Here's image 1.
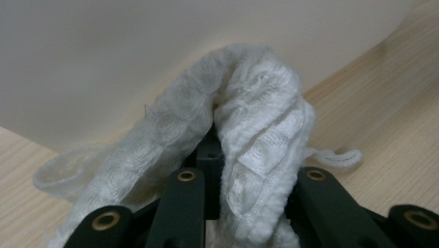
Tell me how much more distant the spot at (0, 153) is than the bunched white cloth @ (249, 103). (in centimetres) 11.5 cm
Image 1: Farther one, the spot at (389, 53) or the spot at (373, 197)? The spot at (389, 53)
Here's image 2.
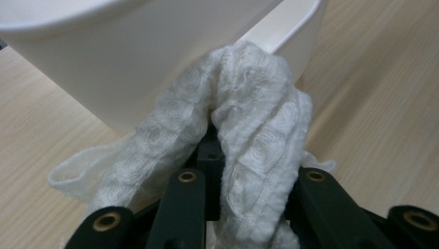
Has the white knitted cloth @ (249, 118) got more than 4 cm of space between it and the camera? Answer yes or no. Yes
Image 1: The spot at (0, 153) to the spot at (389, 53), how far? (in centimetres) 33.3 cm
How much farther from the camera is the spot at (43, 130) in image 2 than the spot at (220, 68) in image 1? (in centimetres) 15.8 cm
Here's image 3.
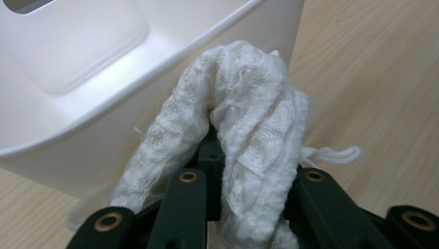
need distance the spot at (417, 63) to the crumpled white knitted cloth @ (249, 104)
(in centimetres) 27.4 cm
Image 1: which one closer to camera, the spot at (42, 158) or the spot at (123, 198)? The spot at (123, 198)
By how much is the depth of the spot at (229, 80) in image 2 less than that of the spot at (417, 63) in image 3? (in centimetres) 16.4 cm
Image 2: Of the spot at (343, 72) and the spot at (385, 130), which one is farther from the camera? The spot at (343, 72)
